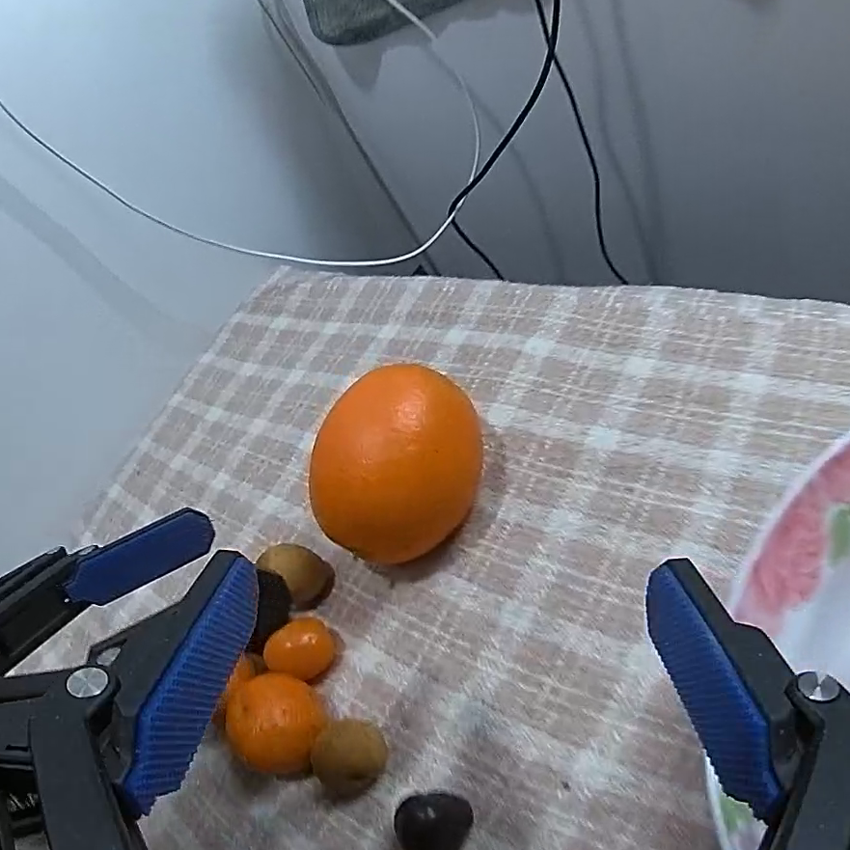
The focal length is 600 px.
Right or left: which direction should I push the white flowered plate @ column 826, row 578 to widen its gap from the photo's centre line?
right
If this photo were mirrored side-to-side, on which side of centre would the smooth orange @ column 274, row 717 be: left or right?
right
